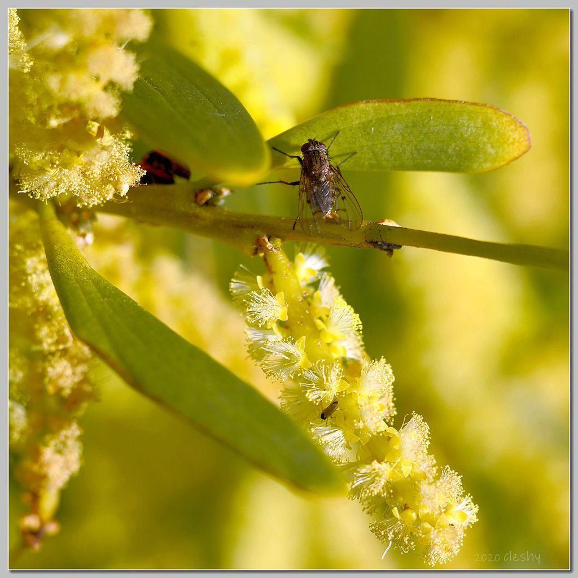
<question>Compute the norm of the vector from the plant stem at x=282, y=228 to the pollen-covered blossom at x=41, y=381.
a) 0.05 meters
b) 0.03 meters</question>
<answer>b</answer>
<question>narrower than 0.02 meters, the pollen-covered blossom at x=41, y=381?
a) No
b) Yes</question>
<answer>b</answer>
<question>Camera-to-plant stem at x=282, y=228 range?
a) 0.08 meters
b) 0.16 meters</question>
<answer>a</answer>
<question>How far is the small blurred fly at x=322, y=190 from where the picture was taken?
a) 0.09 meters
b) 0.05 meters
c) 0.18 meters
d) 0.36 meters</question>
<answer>a</answer>
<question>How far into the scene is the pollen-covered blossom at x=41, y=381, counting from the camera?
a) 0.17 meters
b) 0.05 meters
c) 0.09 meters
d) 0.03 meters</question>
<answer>c</answer>
